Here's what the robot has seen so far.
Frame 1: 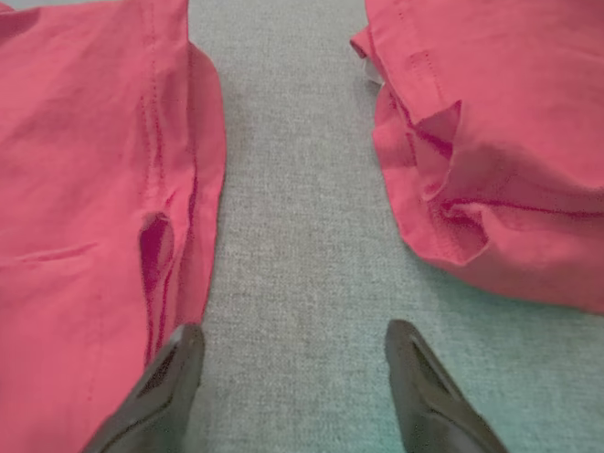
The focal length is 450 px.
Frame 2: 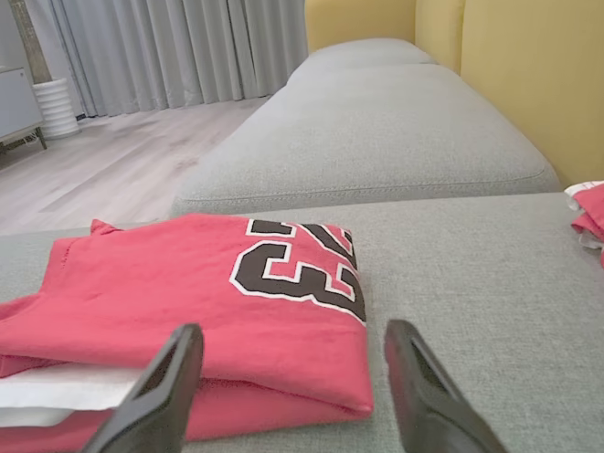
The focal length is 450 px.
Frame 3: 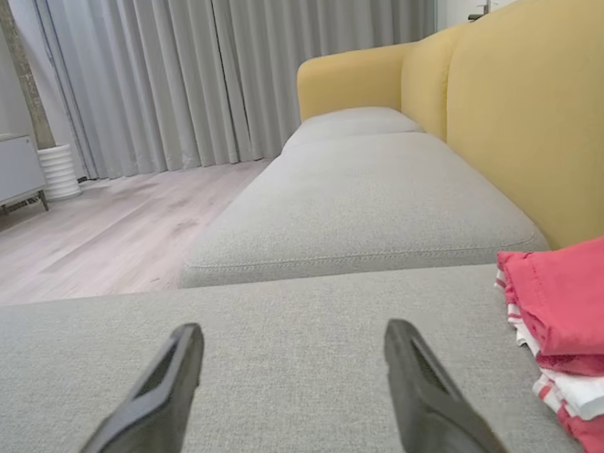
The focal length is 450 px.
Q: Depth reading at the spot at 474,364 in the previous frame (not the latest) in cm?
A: approx. 21.3cm
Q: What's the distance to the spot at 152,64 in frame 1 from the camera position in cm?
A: approx. 15.9cm
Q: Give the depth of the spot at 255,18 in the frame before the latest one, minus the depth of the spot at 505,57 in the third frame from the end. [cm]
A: 337.5cm
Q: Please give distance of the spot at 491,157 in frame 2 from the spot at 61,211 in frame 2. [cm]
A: approx. 162.8cm
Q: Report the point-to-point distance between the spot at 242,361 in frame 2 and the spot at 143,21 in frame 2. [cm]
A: approx. 395.9cm
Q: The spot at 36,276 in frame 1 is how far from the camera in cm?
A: approx. 12.6cm
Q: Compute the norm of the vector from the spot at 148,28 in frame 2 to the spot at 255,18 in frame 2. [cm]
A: approx. 82.6cm
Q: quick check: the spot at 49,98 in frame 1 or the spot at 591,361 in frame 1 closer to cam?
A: the spot at 591,361 in frame 1
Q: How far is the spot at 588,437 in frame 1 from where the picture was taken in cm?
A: approx. 11.0cm
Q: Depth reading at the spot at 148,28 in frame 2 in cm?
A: approx. 362.6cm
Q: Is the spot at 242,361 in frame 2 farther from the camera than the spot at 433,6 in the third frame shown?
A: no
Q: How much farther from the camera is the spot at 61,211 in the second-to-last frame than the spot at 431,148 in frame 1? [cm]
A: 158.8cm
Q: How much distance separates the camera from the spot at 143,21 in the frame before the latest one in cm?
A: approx. 361.6cm
